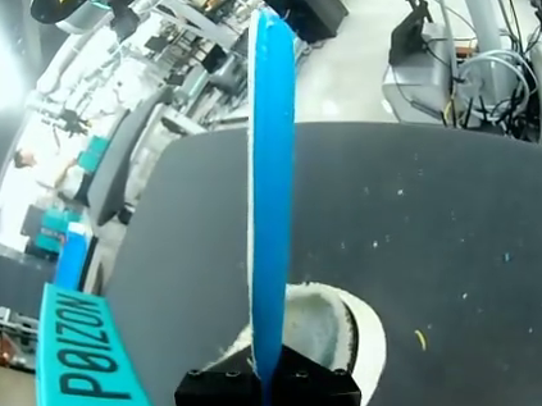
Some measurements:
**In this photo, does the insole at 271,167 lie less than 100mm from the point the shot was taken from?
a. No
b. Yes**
b

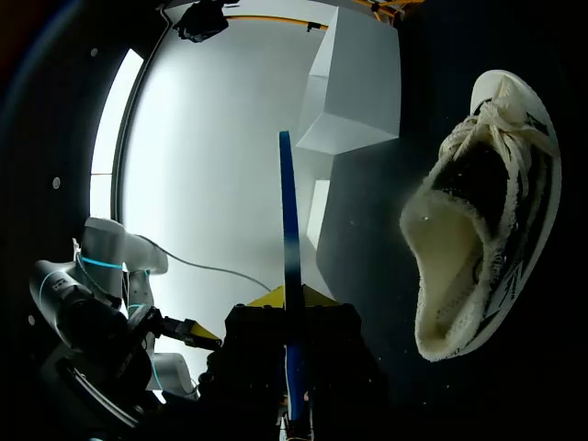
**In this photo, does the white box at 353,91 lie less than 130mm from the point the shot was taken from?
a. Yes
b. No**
b

